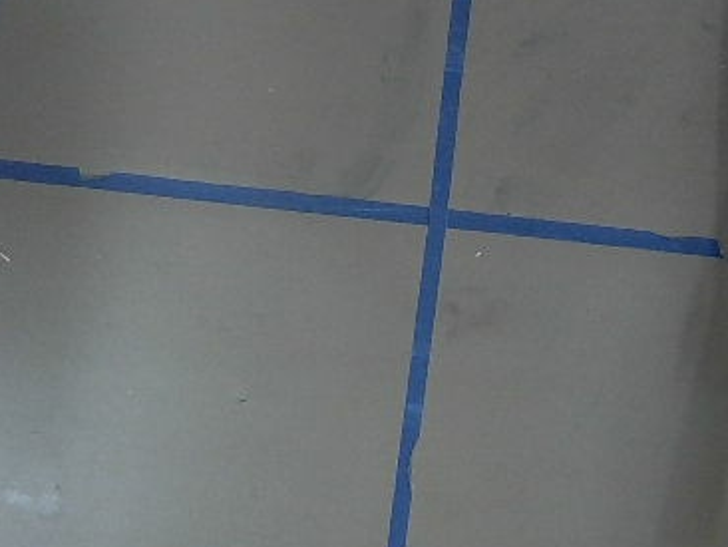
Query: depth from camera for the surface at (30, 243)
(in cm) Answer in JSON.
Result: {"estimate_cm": 48.6}
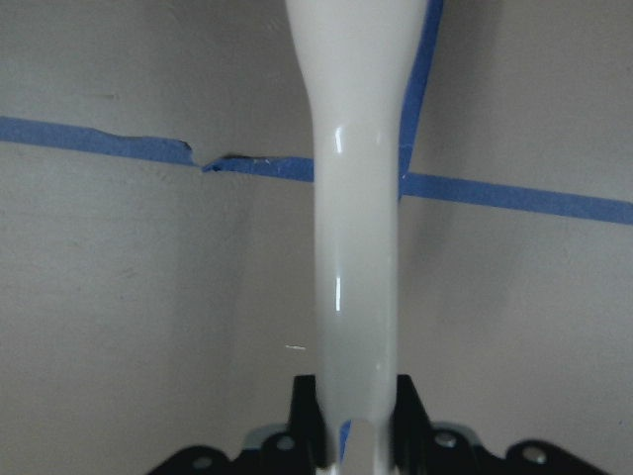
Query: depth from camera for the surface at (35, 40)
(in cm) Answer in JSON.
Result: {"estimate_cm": 16.8}
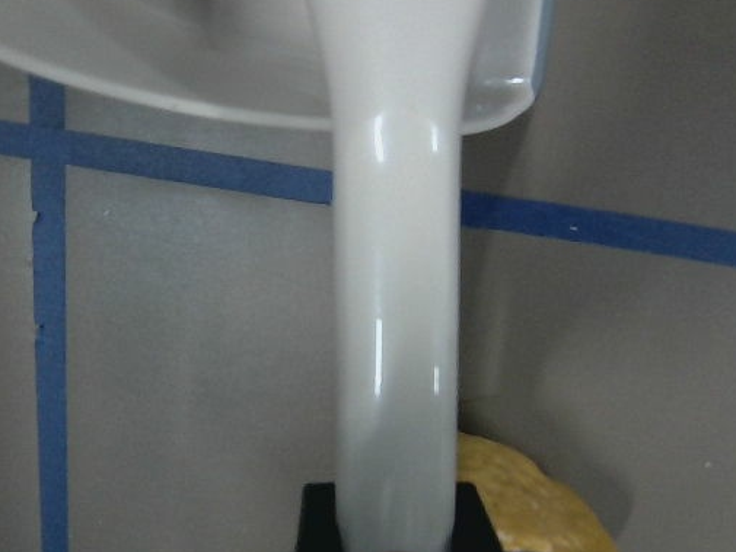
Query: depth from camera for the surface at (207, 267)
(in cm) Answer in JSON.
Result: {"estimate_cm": 19.1}
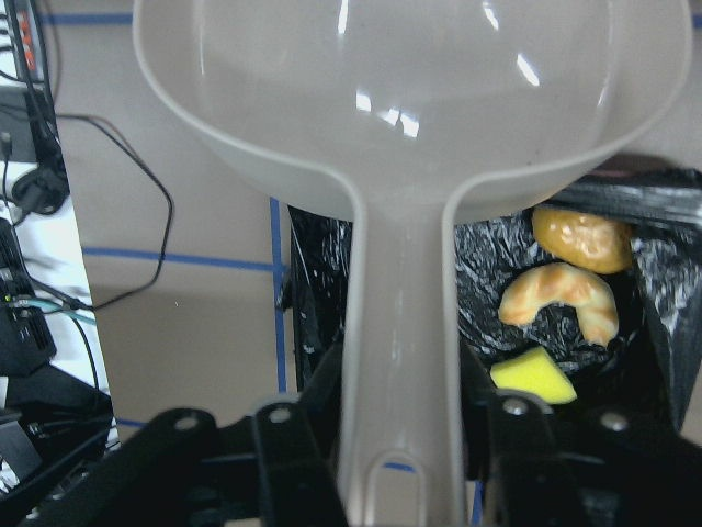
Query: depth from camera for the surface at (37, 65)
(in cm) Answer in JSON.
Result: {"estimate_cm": 48.6}
